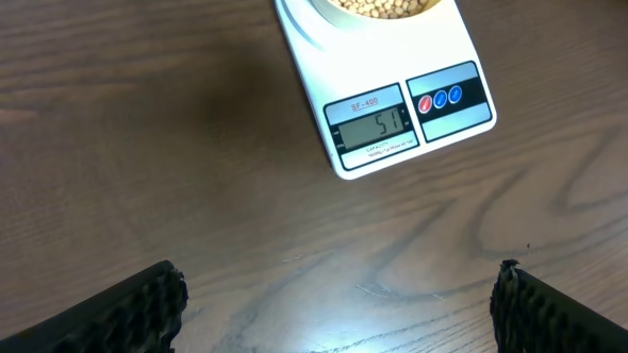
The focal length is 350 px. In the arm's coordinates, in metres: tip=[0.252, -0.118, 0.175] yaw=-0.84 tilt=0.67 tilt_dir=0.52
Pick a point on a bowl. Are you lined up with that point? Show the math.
Bowl: at (342, 17)
Going straight down, the gripper lands at: (304, 252)
Offset right in the picture ≈ 0.017 m
Offset up in the picture ≈ 0.158 m
Picture right, in the arm's axes = (cos(yaw), sin(yaw)) = (cos(-0.84), sin(-0.84)) = (0.667, -0.745)
Picture up, in the arm's axes = (-sin(yaw), cos(yaw)) = (0.745, 0.667)
Move = offset right * picture right + offset up * picture up = 0.017 * (0.667, -0.745) + 0.158 * (0.745, 0.667) = (0.129, 0.093) m
New position = tip + move = (0.252, -0.118) + (0.129, 0.093) = (0.381, -0.025) m
Distance to move = sqrt(0.129^2 + 0.093^2) = 0.159 m
Lined up (within 0.02 m)? 0.159 >= 0.02, so no
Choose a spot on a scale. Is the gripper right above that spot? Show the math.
Scale: at (394, 78)
Going straight down, the gripper lands at: (304, 252)
Offset right in the picture ≈ 0.067 m
Offset up in the picture ≈ 0.140 m
Picture right, in the arm's axes = (cos(yaw), sin(yaw)) = (cos(-0.84), sin(-0.84)) = (0.667, -0.745)
Picture up, in the arm's axes = (-sin(yaw), cos(yaw)) = (0.745, 0.667)
Move = offset right * picture right + offset up * picture up = 0.067 * (0.667, -0.745) + 0.140 * (0.745, 0.667) = (0.149, 0.043) m
New position = tip + move = (0.252, -0.118) + (0.149, 0.043) = (0.401, -0.075) m
Distance to move = sqrt(0.149^2 + 0.043^2) = 0.155 m
Lined up (within 0.02 m)? 0.155 >= 0.02, so no
